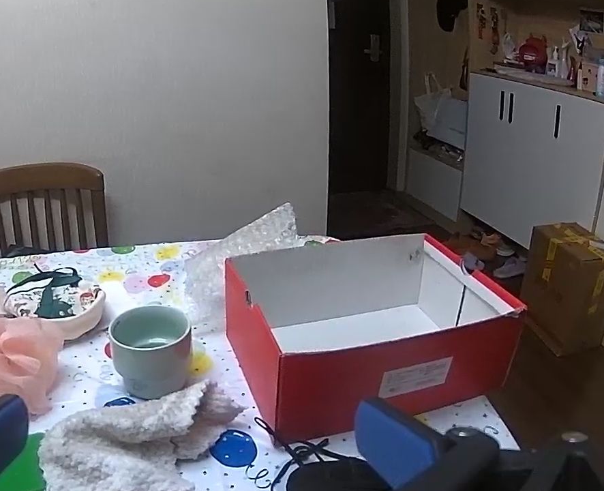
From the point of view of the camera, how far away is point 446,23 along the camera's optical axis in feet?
9.932

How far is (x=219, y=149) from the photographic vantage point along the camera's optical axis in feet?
4.957

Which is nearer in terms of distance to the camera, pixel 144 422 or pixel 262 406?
pixel 144 422

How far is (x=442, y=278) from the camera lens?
0.635 m

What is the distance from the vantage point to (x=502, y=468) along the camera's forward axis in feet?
0.275

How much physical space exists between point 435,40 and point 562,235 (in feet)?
5.856

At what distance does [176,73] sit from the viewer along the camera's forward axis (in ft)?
4.538

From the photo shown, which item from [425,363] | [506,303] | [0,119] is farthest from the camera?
[0,119]

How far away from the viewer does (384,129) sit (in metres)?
3.412

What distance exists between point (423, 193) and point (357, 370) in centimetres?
295.6

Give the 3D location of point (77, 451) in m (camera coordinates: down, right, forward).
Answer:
(0.169, -0.179, 0.362)

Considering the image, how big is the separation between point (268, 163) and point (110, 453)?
4.232 feet

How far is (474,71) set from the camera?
2563 millimetres

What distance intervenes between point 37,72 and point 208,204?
0.662 meters

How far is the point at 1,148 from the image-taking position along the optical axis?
1.272 metres

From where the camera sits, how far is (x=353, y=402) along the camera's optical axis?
0.453m

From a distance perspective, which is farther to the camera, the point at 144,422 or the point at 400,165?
the point at 400,165

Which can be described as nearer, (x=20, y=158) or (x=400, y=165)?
(x=20, y=158)

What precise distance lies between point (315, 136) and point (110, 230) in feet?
2.327

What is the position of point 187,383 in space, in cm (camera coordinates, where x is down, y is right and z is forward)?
(15.0, -12.2, 52.8)

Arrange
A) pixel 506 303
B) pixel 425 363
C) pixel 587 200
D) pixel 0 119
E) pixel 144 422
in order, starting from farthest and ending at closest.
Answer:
pixel 587 200, pixel 0 119, pixel 506 303, pixel 425 363, pixel 144 422

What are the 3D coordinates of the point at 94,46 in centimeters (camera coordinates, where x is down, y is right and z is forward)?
(-57.4, -55.8, 127.0)

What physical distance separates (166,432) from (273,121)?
126.1 cm
